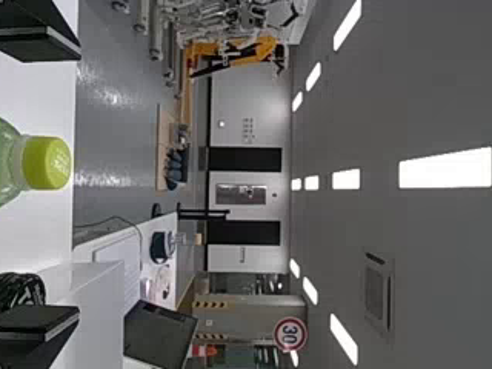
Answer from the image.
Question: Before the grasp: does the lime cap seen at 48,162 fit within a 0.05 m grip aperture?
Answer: yes

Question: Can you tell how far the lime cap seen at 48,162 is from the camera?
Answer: The lime cap seen at 48,162 appears at a camera distance of 17.3 cm.

